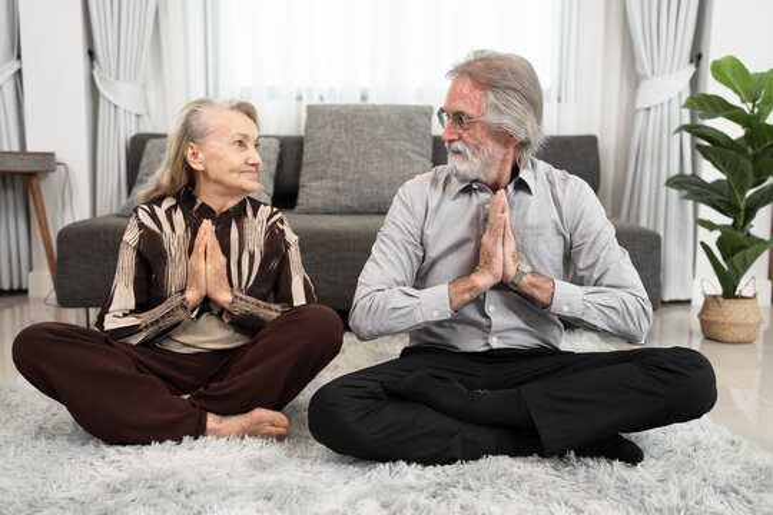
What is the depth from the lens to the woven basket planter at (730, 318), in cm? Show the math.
Edges: (698, 318), (762, 318)
Actual size across the line of sight: about 26.5 cm
Apparent size = 762 - 698 = 64 px
Focal length: about 740 px
Depth = focal length * actual size / apparent size = 740 * 26.5 / 64 = 306.4 cm
